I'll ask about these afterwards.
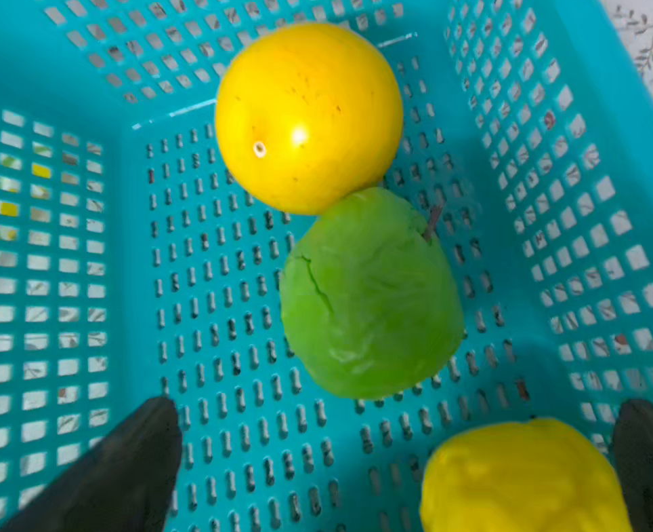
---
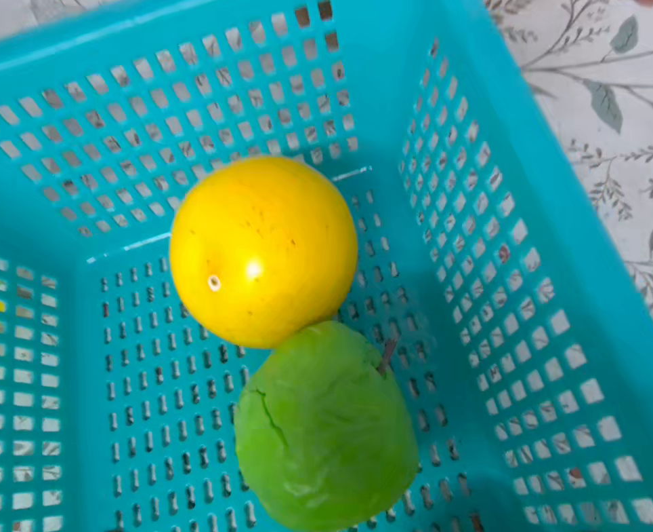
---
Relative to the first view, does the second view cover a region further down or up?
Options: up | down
up
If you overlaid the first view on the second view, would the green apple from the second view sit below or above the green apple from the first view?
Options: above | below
below
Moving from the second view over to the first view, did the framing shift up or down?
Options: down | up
down
